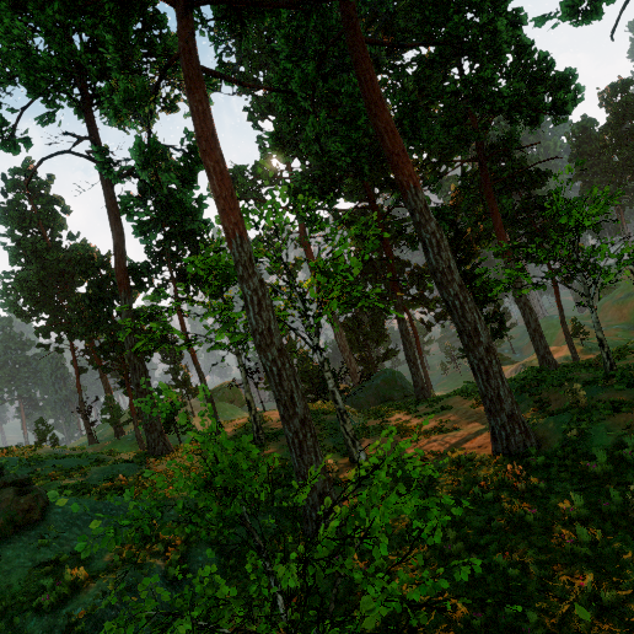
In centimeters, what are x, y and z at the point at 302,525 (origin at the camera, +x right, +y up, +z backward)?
(-49, -644, -1230)

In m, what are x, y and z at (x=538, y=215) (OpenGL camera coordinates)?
(20.89, 9.67, -38.74)

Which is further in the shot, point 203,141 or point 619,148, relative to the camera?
point 619,148

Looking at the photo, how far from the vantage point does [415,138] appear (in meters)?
23.7

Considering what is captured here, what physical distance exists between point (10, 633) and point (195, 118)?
1372 centimetres

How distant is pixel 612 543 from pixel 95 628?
10.4 metres

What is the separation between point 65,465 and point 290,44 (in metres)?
21.0

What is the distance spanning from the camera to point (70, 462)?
18309mm

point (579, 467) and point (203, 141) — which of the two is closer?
point (579, 467)

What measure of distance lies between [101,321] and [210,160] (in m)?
32.4

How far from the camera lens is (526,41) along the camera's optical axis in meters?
28.1

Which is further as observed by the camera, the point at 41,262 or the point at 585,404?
the point at 41,262

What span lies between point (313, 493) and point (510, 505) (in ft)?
16.4

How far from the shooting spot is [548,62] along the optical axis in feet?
92.6

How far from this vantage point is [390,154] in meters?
13.6

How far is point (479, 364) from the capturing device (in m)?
12.8

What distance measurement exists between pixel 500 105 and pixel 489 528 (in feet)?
92.8

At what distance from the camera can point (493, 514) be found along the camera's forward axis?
1009 centimetres

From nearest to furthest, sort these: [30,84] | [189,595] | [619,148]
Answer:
[189,595] < [30,84] < [619,148]

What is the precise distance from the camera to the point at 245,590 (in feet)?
32.8

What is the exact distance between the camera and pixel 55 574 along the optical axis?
9.14 m

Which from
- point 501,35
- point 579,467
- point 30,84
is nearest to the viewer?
point 579,467

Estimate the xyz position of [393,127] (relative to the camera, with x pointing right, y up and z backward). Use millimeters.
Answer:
(2604, 6585, -13706)
